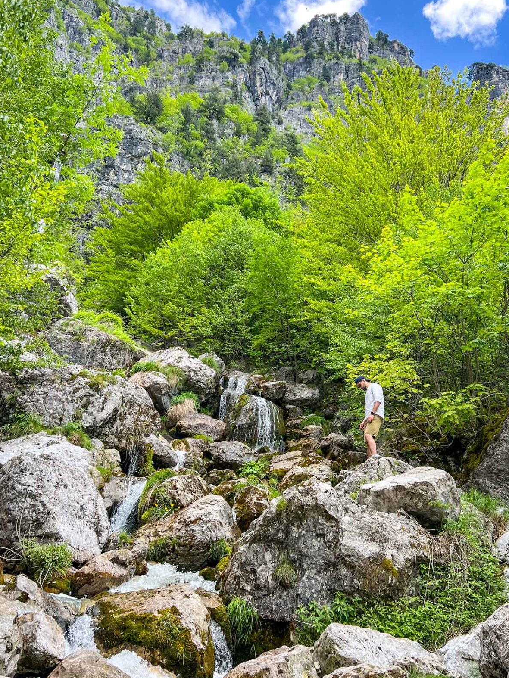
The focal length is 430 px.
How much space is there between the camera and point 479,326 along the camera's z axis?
28.9 feet

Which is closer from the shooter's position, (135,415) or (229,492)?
(229,492)

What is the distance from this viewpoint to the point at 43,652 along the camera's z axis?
4207 mm

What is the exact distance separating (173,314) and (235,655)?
14626 mm

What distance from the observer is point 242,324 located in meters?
18.4

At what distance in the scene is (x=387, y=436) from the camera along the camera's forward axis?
10.5 m

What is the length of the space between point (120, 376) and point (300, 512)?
763 centimetres

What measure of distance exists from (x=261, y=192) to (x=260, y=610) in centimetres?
2807

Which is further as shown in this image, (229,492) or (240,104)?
(240,104)

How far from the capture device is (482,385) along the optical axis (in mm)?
8279

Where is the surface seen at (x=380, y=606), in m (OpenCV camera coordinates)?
(1.46, 3.06, 5.07)

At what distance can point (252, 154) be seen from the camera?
49.5 meters

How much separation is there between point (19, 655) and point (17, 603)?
100 centimetres

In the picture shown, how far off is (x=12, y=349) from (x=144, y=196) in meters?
20.5

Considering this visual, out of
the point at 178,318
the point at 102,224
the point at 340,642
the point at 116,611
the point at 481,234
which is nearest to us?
the point at 340,642

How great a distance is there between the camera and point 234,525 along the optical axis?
24.8ft

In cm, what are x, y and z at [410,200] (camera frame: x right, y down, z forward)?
(418, -375, 1110)

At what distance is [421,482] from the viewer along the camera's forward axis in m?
6.24

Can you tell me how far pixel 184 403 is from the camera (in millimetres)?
13736

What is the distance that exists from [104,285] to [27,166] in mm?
17384

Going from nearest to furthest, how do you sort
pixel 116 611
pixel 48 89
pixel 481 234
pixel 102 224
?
pixel 116 611 → pixel 481 234 → pixel 48 89 → pixel 102 224

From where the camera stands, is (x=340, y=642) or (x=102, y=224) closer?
(x=340, y=642)

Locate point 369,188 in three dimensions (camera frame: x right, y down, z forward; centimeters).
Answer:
(390, -515, 1407)
